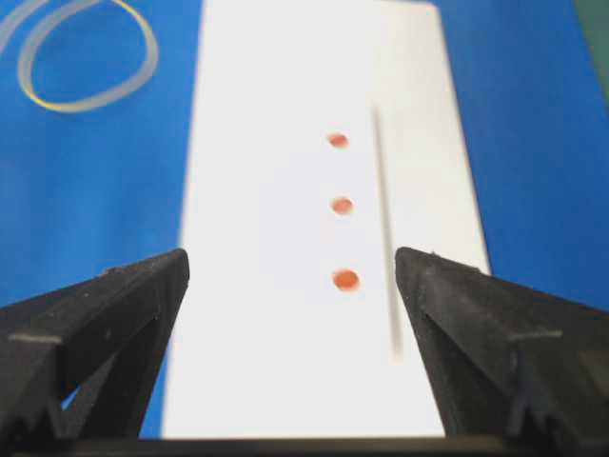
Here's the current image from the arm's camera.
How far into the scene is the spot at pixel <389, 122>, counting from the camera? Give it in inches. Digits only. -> 20
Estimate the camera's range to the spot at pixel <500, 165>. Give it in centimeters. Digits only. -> 49
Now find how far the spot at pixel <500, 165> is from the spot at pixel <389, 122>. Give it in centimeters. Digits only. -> 9
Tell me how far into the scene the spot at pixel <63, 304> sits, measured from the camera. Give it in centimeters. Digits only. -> 10
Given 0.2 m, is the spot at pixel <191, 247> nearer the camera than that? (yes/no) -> no
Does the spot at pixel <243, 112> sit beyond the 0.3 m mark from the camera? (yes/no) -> yes
